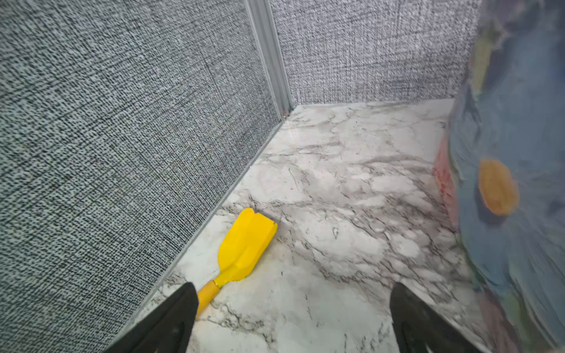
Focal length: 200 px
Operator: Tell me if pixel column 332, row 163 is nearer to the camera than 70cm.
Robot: Yes.
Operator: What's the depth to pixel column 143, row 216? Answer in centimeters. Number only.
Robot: 31.3
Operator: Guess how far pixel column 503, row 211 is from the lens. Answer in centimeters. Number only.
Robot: 12.9
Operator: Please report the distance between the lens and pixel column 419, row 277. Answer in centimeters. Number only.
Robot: 20.5
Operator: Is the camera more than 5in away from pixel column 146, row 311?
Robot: Yes.
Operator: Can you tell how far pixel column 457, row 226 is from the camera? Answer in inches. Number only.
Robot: 8.4
